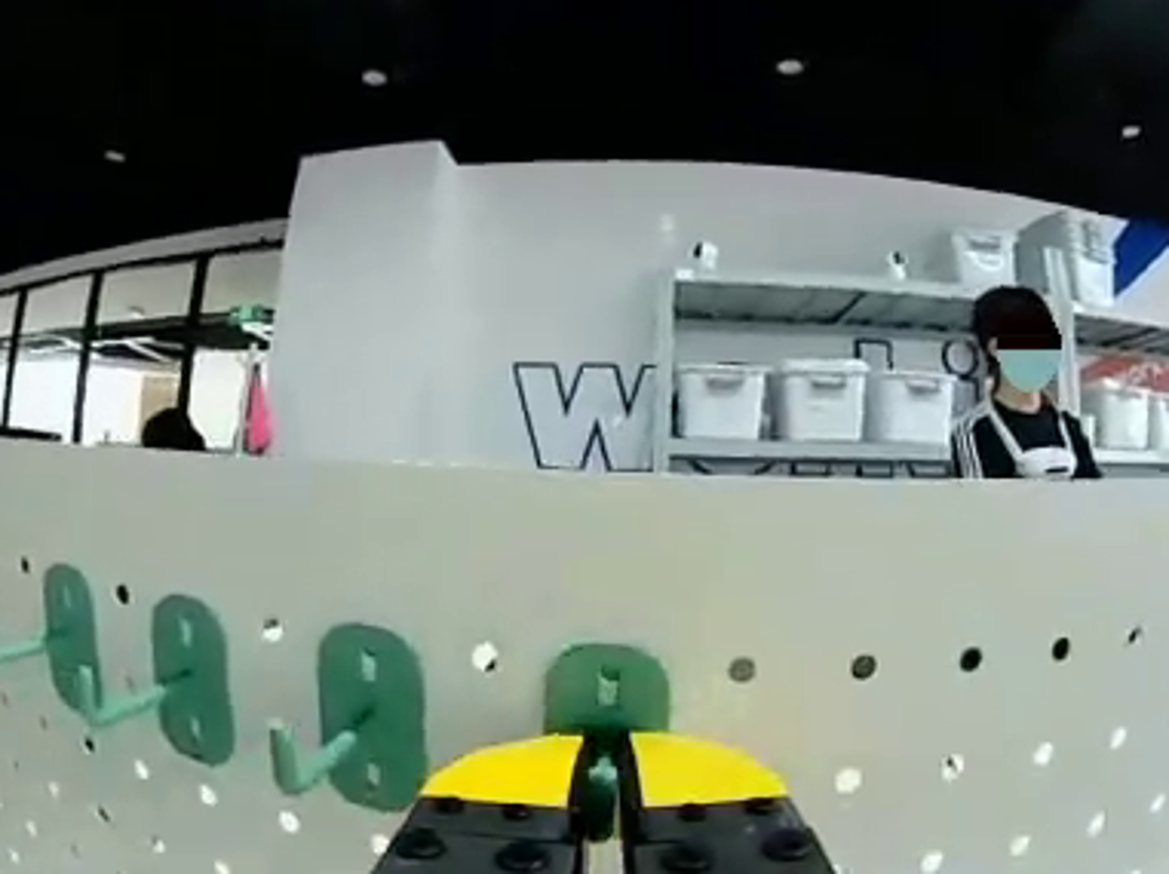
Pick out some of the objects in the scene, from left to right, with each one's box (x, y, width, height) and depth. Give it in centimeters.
- white storage bin: [678, 365, 89, 77], 205.0 cm
- white storage bin: [773, 359, 95, 83], 200.7 cm
- white storage bin: [865, 371, 89, 74], 199.5 cm
- white storage bin: [927, 230, 89, 58], 205.1 cm
- white storage bin: [1016, 212, 98, 95], 208.0 cm
- white storage bin: [1083, 380, 68, 71], 179.2 cm

